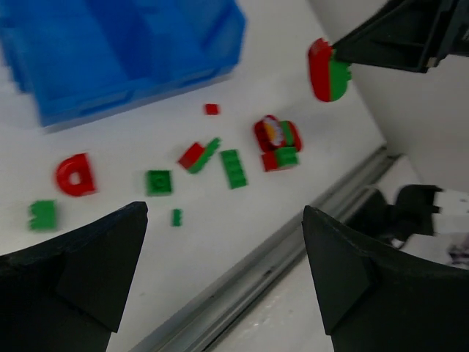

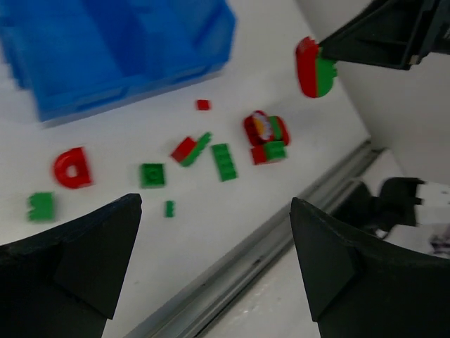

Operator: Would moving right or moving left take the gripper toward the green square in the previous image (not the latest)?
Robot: left
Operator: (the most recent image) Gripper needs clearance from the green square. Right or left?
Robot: right
